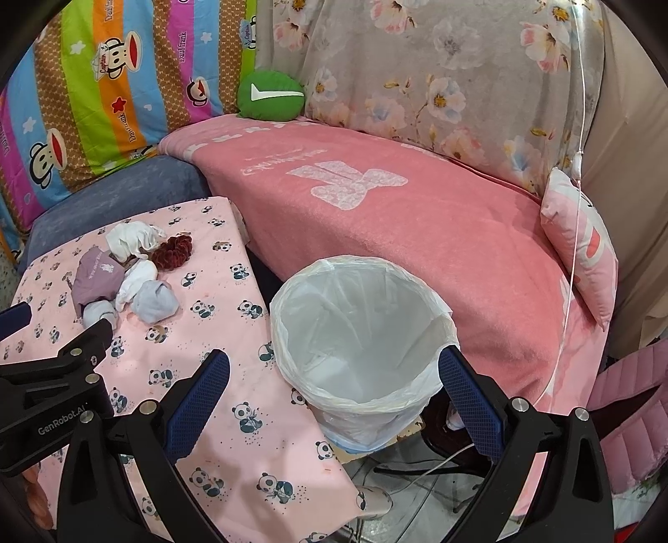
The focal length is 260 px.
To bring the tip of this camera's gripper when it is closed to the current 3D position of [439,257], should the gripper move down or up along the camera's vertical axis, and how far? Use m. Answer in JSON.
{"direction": "up", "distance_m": 0.076}

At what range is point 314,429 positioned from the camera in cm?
23.4

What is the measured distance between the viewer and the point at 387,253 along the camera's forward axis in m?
0.410

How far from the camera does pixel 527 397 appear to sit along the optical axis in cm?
29.5

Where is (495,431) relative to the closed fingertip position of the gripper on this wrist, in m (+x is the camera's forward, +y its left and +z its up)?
(-0.070, -0.049, -0.010)

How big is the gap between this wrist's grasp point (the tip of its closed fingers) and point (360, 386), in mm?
373

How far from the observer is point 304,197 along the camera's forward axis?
0.488 m

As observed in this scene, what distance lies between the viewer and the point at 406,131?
34.78 inches

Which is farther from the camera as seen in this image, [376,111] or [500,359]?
[376,111]

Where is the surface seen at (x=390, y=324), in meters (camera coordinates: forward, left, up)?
(0.452, -0.098, -0.077)

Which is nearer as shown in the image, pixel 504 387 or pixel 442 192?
pixel 504 387

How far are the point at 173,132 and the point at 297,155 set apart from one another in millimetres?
701

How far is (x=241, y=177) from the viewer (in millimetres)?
565

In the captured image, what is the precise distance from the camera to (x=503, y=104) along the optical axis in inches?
22.20

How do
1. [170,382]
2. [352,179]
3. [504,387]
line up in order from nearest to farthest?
[170,382] < [504,387] < [352,179]

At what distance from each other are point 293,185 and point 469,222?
1.265 ft

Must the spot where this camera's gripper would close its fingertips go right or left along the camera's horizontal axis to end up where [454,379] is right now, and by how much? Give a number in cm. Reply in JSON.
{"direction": "right", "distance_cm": 4.8}

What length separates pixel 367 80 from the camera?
2.665 ft

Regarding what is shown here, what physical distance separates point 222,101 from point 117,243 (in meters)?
1.041

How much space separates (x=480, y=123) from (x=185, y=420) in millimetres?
1000

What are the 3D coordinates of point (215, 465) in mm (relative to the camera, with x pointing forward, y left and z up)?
(188, 119, -182)

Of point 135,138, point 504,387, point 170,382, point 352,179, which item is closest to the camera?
point 170,382

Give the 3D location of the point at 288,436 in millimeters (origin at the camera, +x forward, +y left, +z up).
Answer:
(225, 47, -156)

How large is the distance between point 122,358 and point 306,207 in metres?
0.406

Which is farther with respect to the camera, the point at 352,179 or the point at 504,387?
the point at 352,179

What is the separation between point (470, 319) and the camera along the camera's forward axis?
1.145 feet

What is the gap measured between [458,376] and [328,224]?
0.399 meters
